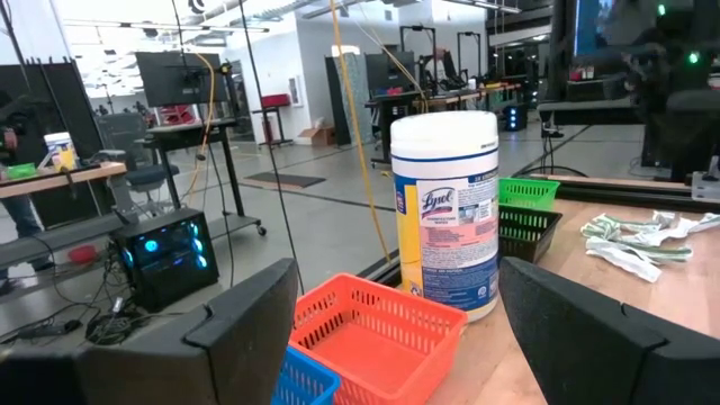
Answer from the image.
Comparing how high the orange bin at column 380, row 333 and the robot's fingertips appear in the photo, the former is lower.
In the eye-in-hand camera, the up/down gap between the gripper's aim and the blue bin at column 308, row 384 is 0.16m down.
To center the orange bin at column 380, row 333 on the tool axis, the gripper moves 0.01m right and 0.20m down.
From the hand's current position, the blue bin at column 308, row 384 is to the left.
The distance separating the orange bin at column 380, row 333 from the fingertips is 0.29m.
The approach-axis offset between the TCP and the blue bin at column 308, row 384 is 0.11m.
